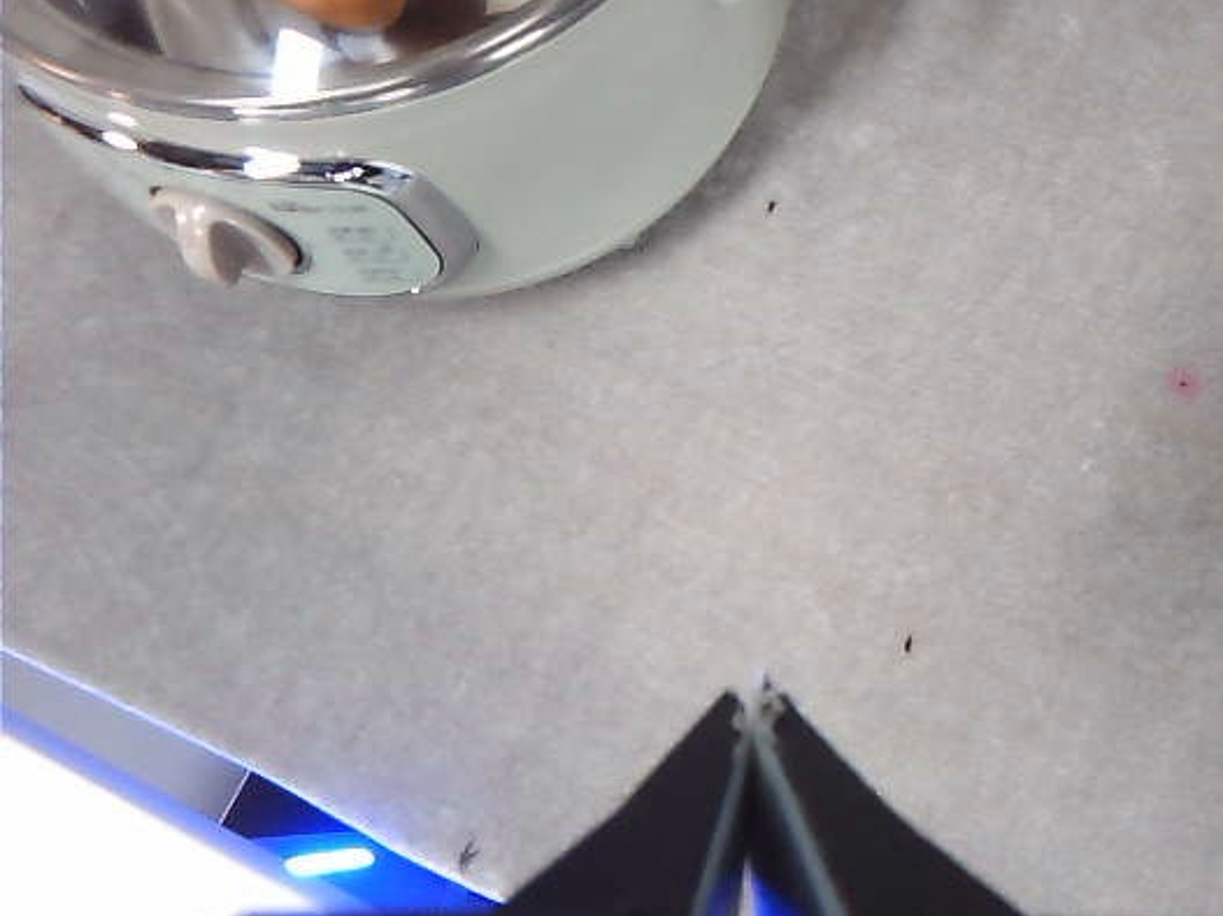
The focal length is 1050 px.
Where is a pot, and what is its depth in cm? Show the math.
Pixel: (463, 156)
Endpoints: (52, 129), (738, 129)
Size in pixels = 738 - 52 = 686 px
Actual size ~ 19.7 cm
Distance from the camera = focal length * actual size / size in pixels = 1050 * 19.7 / 686 = 30.2 cm
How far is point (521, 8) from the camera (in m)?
0.253
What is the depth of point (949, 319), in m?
0.381
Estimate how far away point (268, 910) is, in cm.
34.8
